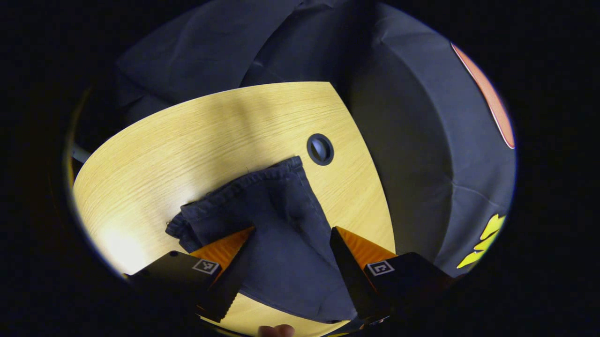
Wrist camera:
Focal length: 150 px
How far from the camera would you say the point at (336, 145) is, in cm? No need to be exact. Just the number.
27
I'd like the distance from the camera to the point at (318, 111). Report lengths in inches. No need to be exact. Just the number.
10
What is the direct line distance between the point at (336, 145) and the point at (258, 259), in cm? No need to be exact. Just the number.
24
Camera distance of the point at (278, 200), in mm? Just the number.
174
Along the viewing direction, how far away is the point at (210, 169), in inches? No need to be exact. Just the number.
6
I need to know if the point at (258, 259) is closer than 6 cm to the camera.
no
